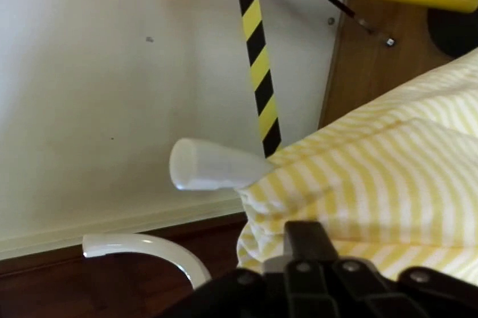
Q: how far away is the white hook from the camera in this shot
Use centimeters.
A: approx. 15.1 centimeters
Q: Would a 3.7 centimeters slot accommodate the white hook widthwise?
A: yes
